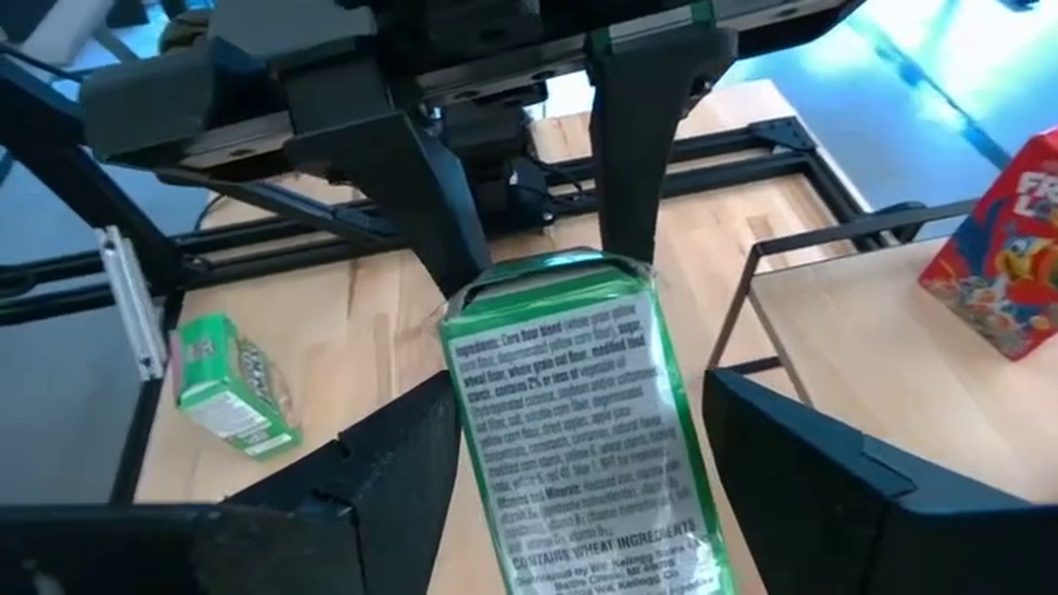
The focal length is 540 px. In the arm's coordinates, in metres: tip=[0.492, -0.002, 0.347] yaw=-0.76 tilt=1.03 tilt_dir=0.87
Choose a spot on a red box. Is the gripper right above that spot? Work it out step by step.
Red box: pixel (989, 275)
Going straight down, the gripper lands at: (592, 389)
Offset right in the picture ≈ 0.238 m
Offset up in the picture ≈ 0.152 m
Picture right, in the arm's axes = (cos(yaw), sin(yaw)) = (cos(-0.76), sin(-0.76)) = (0.725, -0.689)
Picture up, in the arm's axes = (-sin(yaw), cos(yaw)) = (0.689, 0.725)
Move = offset right · picture right + offset up · picture up = 0.238 · (0.725, -0.689) + 0.152 · (0.689, 0.725) = (0.277, -0.054) m
New position = tip + move = (0.492, -0.002) + (0.277, -0.054) = (0.769, -0.056) m
Length of the move = √(0.277² + (-0.054)²) = 0.282 m
Lined up (within 0.02 m)? 0.282 ≥ 0.02, so no
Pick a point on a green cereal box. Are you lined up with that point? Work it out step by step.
Green cereal box: pixel (233, 397)
Going straight down, the gripper lands at: (592, 389)
Offset right in the picture ≈ -0.260 m
Offset up in the picture ≈ 0.131 m
Picture right, in the arm's axes = (cos(yaw), sin(yaw)) = (cos(-0.76), sin(-0.76)) = (0.725, -0.689)
Picture up, in the arm's axes = (-sin(yaw), cos(yaw)) = (0.689, 0.725)
Move = offset right · picture right + offset up · picture up = -0.260 · (0.725, -0.689) + 0.131 · (0.689, 0.725) = (-0.098, 0.274) m
New position = tip + move = (0.492, -0.002) + (-0.098, 0.274) = (0.394, 0.272) m
Length of the move = √((-0.098)² + 0.274²) = 0.291 m
Lined up (within 0.02 m)? 0.291 ≥ 0.02, so no
